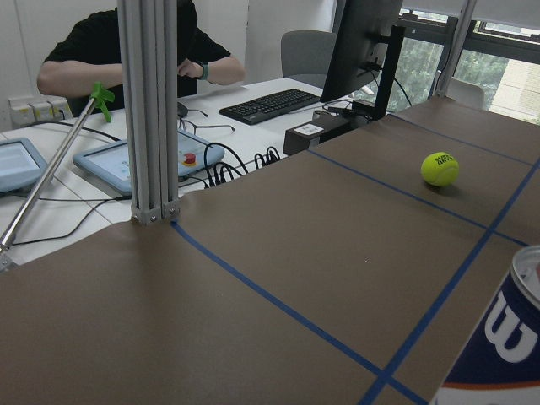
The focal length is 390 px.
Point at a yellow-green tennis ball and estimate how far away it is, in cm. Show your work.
Location: (440, 169)
Edge pixels: (440, 152), (440, 186)
Apparent size = 186 - 152 = 34 px
Real size ≈ 6.3 cm
Distance from the camera = focal length · real size / apparent size = 390 · 6.3 / 34 = 72.3 cm
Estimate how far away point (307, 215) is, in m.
0.585
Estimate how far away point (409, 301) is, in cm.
46.2
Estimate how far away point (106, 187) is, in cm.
76.1
